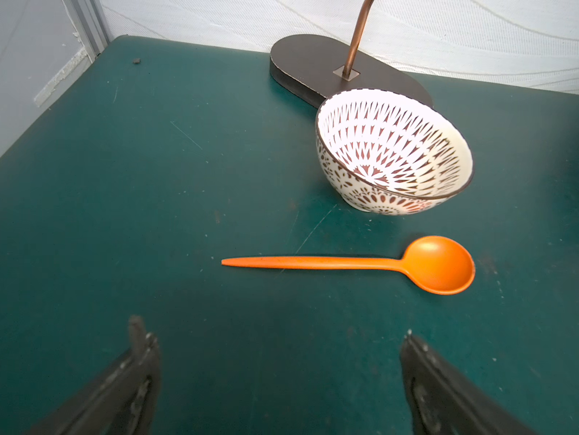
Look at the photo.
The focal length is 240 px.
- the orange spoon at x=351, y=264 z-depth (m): 0.176
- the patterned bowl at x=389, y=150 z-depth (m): 0.217
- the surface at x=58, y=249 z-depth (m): 0.163
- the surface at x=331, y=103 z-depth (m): 0.198
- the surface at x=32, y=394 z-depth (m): 0.121
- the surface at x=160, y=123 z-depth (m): 0.244
